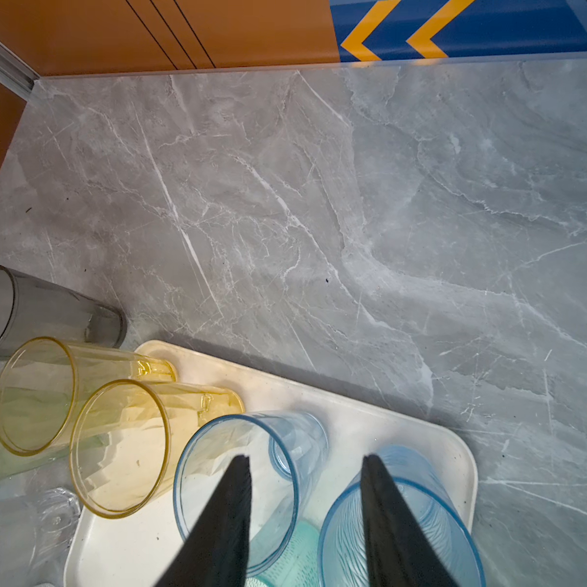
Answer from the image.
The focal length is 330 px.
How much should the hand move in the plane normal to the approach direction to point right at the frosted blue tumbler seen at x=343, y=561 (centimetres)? right 1.9 cm, down 12.1 cm
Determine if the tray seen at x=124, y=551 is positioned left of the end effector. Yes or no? yes
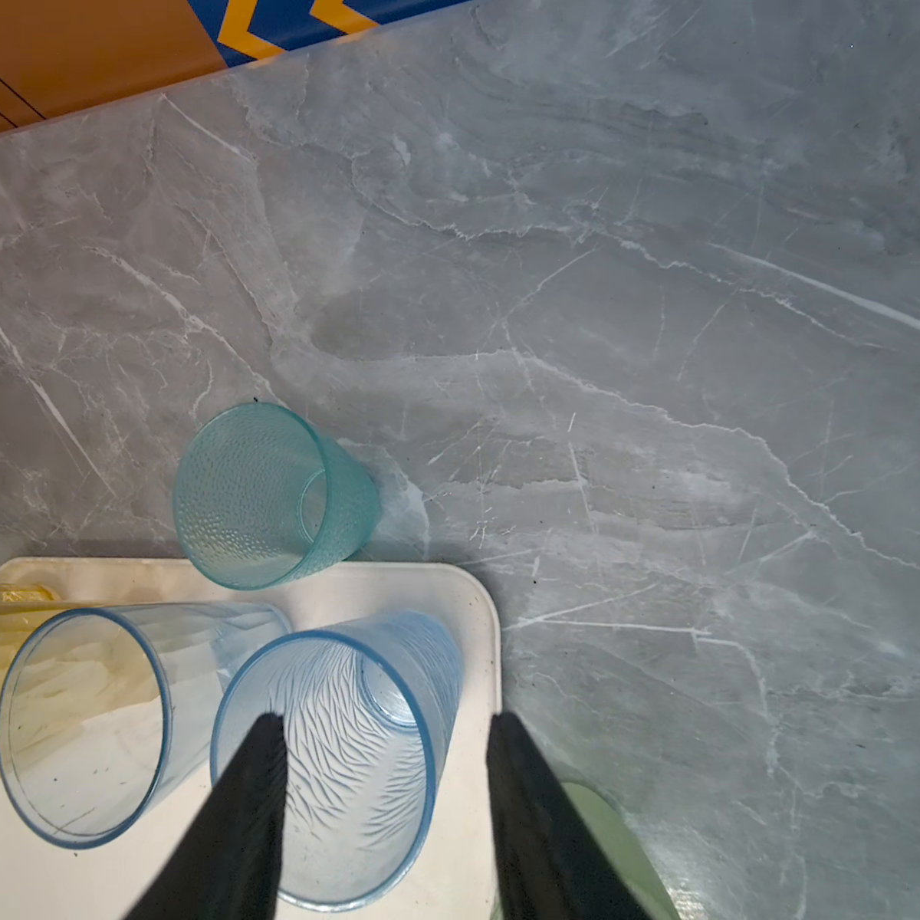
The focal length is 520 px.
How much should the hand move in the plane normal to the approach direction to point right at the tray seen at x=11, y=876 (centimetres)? left 26.4 cm, down 32.6 cm
